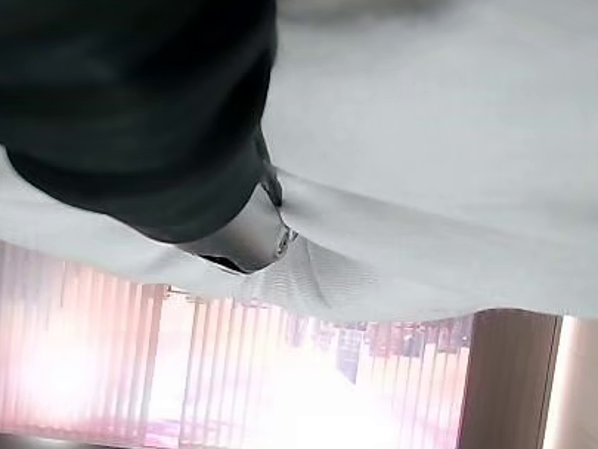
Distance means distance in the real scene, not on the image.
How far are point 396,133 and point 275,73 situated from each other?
28mm

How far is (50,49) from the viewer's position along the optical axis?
0.071 meters

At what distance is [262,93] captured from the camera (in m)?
0.095

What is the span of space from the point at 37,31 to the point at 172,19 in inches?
0.74

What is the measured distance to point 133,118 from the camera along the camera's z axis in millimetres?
81

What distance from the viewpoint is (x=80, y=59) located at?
73 mm

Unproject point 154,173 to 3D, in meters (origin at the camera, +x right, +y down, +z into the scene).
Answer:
(-0.029, -0.010, 0.096)

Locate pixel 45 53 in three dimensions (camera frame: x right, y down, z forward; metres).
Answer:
(-0.038, -0.025, 0.072)

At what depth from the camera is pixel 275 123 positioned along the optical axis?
0.343 ft

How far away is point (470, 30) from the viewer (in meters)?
0.089

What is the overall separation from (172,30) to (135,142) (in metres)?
0.022

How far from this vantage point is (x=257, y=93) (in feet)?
0.308

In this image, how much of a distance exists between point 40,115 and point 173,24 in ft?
0.094

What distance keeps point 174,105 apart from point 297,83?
0.029 m

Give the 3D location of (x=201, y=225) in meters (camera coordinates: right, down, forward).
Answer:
(-0.024, 0.000, 0.117)

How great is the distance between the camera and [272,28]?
0.286 ft

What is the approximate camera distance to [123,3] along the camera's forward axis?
0.068 metres
